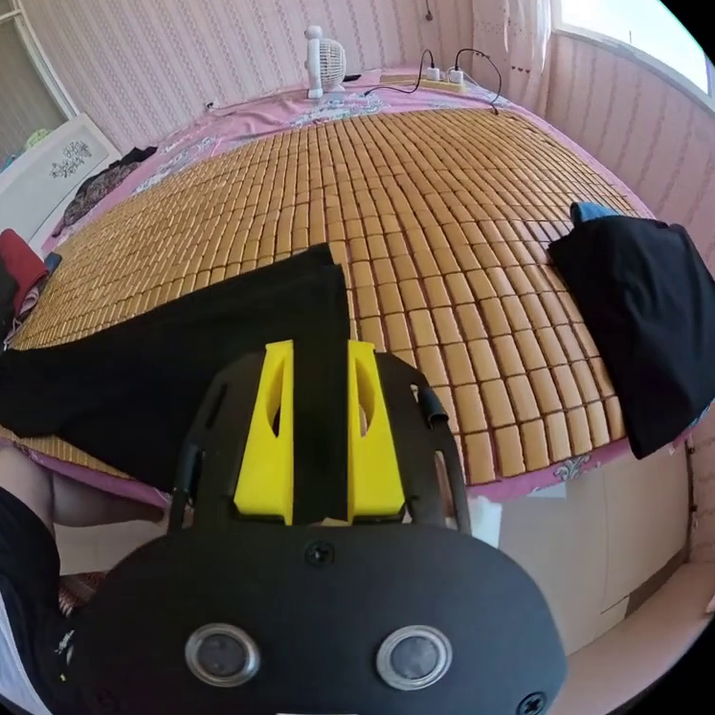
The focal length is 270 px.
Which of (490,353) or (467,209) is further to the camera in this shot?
(467,209)

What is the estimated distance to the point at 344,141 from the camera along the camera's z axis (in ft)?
1.71

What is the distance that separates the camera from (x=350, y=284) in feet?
1.02

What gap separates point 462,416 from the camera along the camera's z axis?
0.23 metres

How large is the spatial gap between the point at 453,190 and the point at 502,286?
209 millimetres

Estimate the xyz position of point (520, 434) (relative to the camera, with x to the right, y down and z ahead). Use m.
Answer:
(0.147, 0.069, 0.217)

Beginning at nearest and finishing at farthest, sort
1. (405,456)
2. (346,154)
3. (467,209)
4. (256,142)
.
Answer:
(405,456)
(467,209)
(346,154)
(256,142)

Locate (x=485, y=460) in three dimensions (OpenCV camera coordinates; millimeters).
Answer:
(112, 88, 212)

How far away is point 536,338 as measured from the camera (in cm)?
25.3

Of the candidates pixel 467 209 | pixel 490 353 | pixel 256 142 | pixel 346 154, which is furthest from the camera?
pixel 256 142

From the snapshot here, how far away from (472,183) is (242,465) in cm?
50.9

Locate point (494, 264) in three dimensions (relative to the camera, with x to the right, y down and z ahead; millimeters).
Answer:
(169, -109, 298)

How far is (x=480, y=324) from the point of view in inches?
10.51

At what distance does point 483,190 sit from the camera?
373mm

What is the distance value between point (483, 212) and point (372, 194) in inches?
6.98

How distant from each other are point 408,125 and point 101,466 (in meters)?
0.94

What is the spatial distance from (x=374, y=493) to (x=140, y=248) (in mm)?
703

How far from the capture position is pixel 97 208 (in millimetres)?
741

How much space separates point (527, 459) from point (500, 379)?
0.256 feet

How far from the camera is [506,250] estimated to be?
1.005 ft

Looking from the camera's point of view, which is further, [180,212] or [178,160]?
[178,160]

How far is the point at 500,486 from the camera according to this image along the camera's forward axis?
210 millimetres

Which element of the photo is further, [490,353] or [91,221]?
[91,221]
